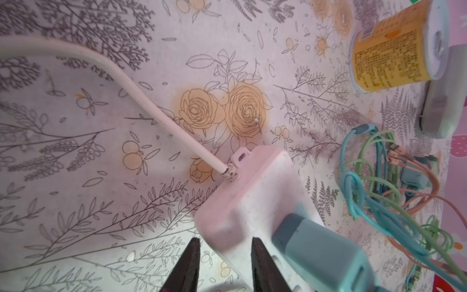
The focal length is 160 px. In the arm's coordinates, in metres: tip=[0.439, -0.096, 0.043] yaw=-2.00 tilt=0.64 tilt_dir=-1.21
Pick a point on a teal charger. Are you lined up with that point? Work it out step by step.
Teal charger: at (328, 260)
Where the gripper would land if lowered vertically: (223, 245)
Error right in the image: about 0.042 m
Error up in the image: about -0.001 m
Image right, in the arm's axes = (cos(yaw), sin(yaw)) = (cos(-2.00), sin(-2.00)) = (-0.416, -0.909)
Image up, in the arm's axes = (-sin(yaw), cos(yaw)) = (0.909, -0.416)
Move = error right * image right + error up * image up = 0.042 * (-0.416, -0.909) + (-0.001) * (0.909, -0.416) = (-0.018, -0.038) m
Goal = tip + move = (0.439, -0.096) + (-0.018, -0.038) = (0.421, -0.134) m
Distance to move = sqrt((-0.018)^2 + (-0.038)^2) = 0.042 m
Lined up (within 0.02 m)? 0.042 >= 0.02, so no
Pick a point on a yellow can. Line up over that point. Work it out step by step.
Yellow can: at (399, 50)
Where the gripper would land if lowered vertically: (223, 245)
Error right in the image: about 0.187 m
Error up in the image: about 0.143 m
Image right, in the arm's axes = (cos(yaw), sin(yaw)) = (cos(-2.00), sin(-2.00)) = (-0.416, -0.909)
Image up, in the arm's axes = (-sin(yaw), cos(yaw)) = (0.909, -0.416)
Move = error right * image right + error up * image up = 0.187 * (-0.416, -0.909) + 0.143 * (0.909, -0.416) = (0.052, -0.229) m
Goal = tip + move = (0.439, -0.096) + (0.052, -0.229) = (0.491, -0.325) m
Distance to move = sqrt(0.052^2 + (-0.229)^2) = 0.235 m
Lined up already (within 0.02 m)? 0.235 >= 0.02, so no
